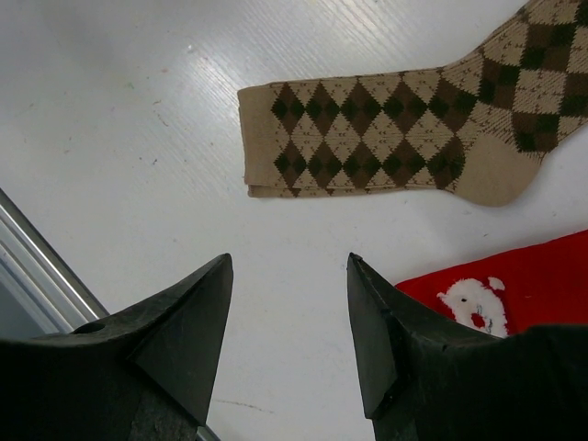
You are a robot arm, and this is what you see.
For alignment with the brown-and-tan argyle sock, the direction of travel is right.
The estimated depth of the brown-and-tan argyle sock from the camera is 8.8 inches.
